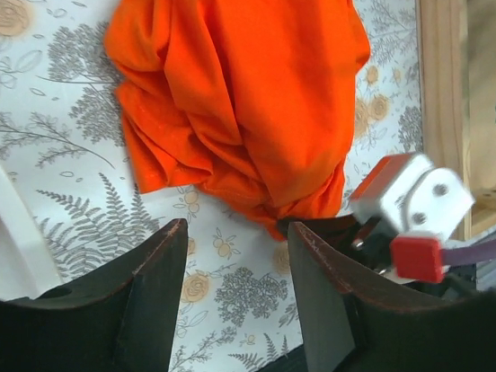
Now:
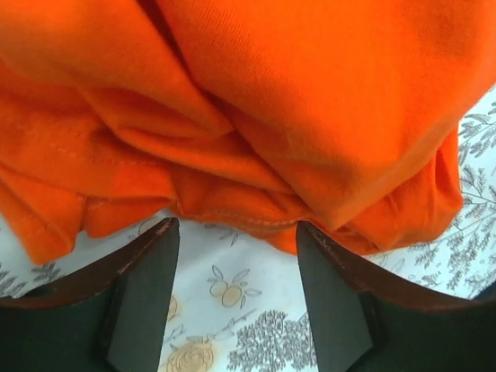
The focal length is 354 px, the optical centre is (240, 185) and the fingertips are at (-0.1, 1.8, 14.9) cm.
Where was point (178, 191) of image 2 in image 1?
[214, 171]
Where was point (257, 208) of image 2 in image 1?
[242, 188]
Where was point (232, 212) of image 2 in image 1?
[230, 189]
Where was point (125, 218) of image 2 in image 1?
[188, 180]
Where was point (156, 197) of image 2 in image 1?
[204, 171]
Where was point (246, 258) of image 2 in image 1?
[235, 227]
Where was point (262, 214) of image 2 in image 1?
[244, 192]
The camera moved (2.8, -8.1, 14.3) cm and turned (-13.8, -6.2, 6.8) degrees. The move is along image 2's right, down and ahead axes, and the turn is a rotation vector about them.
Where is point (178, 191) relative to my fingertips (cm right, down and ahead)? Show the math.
In image 1: (214, 171)
Lens distortion: small
Corrected for the turn = (214, 171) rotated by (13.8, 6.2, -6.8) degrees = (245, 84)
Disparity in y = 84 - 191 = -107 px
Pixels from centre = 84 - 185 = -101 px
Depth = (focal length * move down - pixels from centre * move ahead) / disparity = (354 * (-8.1) - (-101) * 14.3) / (-107) = (-2867.4 - (-1444.3)) / (-107) = -1423.1 / (-107) = 13.3 cm
Right of the camera = (x - centre x) * depth / focal length = (178 - 240) * 13.3 / 354 = -2.3 cm
Down from the camera = (y - centre y) * depth / focal length = (191 - 185) * 13.3 / 354 = 0.2 cm
Offset = (right, down, depth) - fingertips = (-2.3, 0.2, 13.3) - (-0.1, 1.8, 14.9) = (-2.2, -1.6, -1.6) cm
Between the fingers? no
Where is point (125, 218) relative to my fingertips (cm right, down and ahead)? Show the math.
In image 1: (188, 180)
Lens distortion: small
Corrected for the turn = (188, 180) rotated by (13.8, 6.2, -6.8) degrees = (220, 97)
Disparity in y = 97 - 218 = -121 px
Pixels from centre = 97 - 185 = -88 px
Depth = (focal length * move down - pixels from centre * move ahead) / disparity = (354 * (-8.1) - (-88) * 14.3) / (-121) = (-2867.4 - (-1258.4)) / (-121) = -1609 / (-121) = 13.3 cm
Right of the camera = (x - centre x) * depth / focal length = (125 - 240) * 13.3 / 354 = -4.3 cm
Down from the camera = (y - centre y) * depth / focal length = (218 - 185) * 13.3 / 354 = 1.2 cm
Offset = (right, down, depth) - fingertips = (-4.3, 1.2, 13.3) - (-0.1, 1.8, 14.9) = (-4.2, -0.6, -1.6) cm
Between the fingers? maybe
